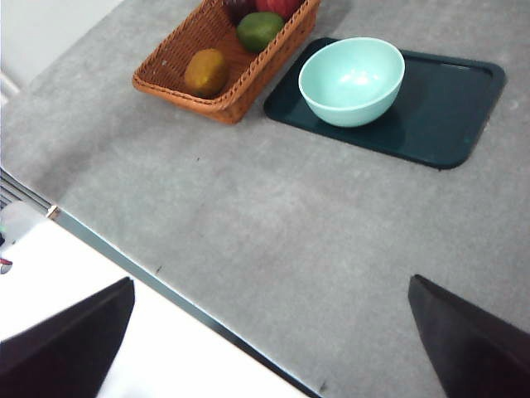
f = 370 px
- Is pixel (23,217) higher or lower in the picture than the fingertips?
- Pixel (23,217) is higher in the picture.
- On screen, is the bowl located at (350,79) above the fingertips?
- Yes.
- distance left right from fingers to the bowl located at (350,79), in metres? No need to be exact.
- Around 0.10 m to the right.
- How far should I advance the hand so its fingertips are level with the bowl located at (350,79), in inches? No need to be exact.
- 16 in.
